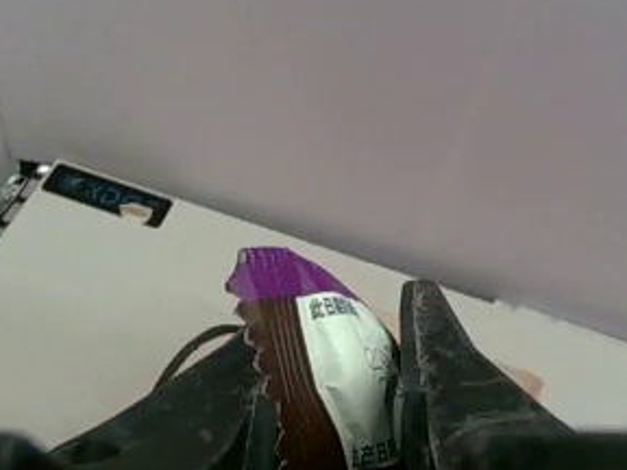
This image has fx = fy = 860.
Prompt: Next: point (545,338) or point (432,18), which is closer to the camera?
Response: Point (432,18)

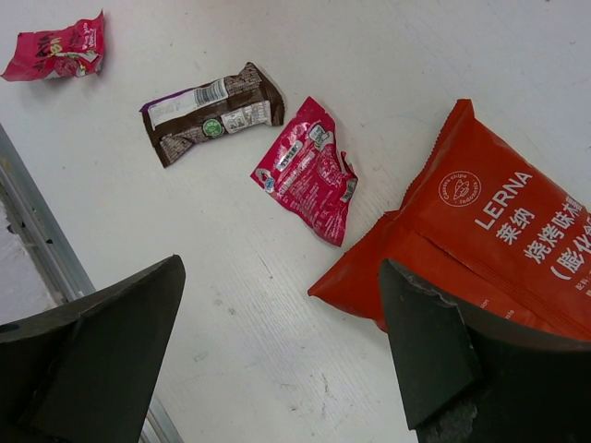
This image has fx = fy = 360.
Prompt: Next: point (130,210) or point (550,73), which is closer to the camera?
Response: Point (550,73)

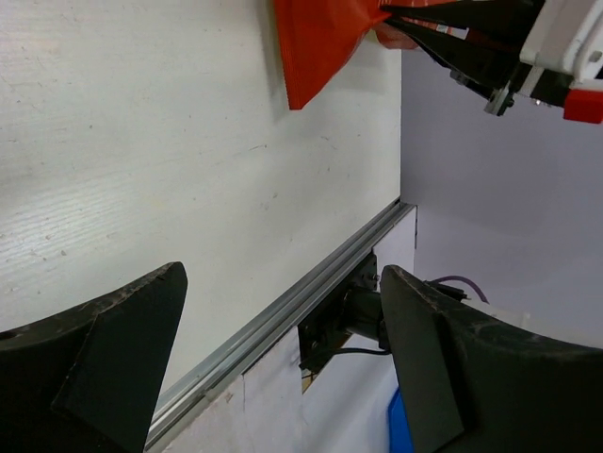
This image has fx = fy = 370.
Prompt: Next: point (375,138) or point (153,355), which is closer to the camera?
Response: Point (153,355)

